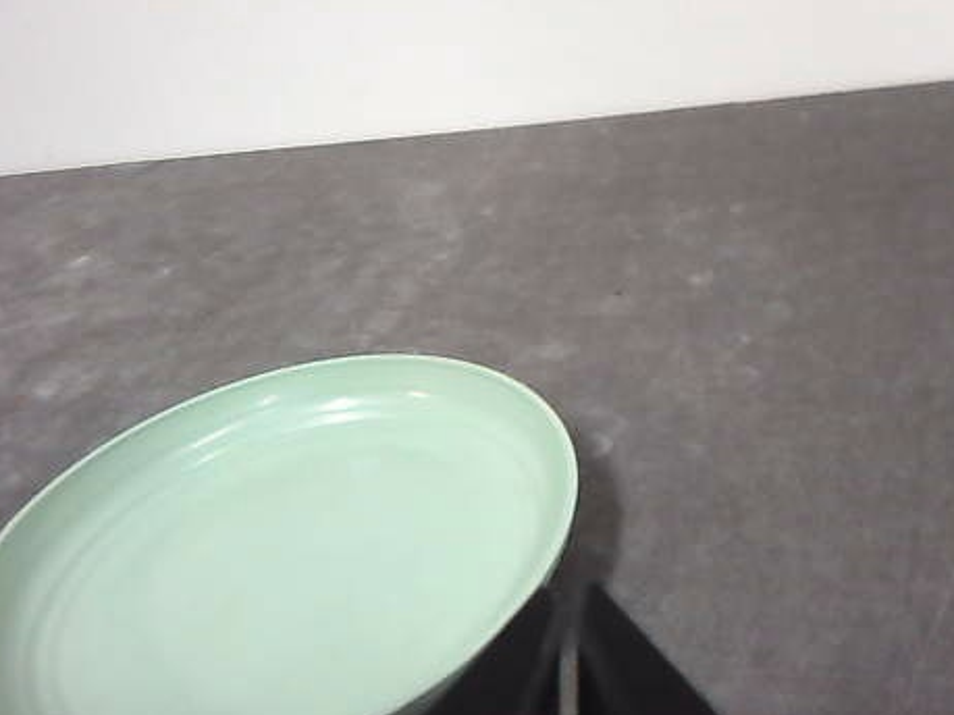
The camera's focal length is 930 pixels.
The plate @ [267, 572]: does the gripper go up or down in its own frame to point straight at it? down
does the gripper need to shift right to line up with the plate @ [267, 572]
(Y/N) N
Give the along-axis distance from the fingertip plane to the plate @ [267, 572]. 0.170 m
